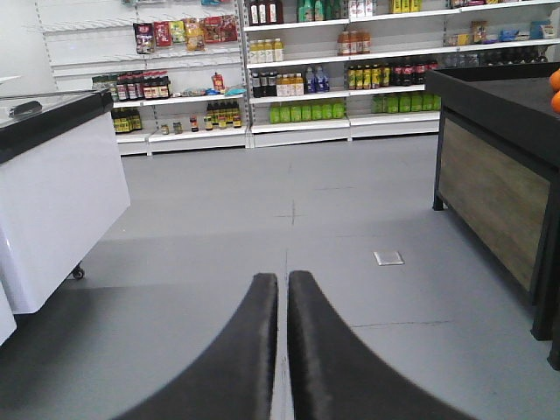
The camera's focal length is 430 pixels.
Depth estimate for the aisle located at x=289, y=184, please. Answer in metres.

3.00 m.

Is it the surface at x=31, y=34 or the surface at x=240, y=238 that's farther from the camera?

The surface at x=31, y=34.

Okay, the surface at x=72, y=325 versus the surface at x=73, y=14: which one's closer to the camera?

The surface at x=72, y=325.

Is the surface at x=330, y=191 further back in the scene than the surface at x=344, y=90?

No.

What's the straight distance from the aisle located at x=289, y=184 over to the surface at x=73, y=14, in metres?

2.67 m.

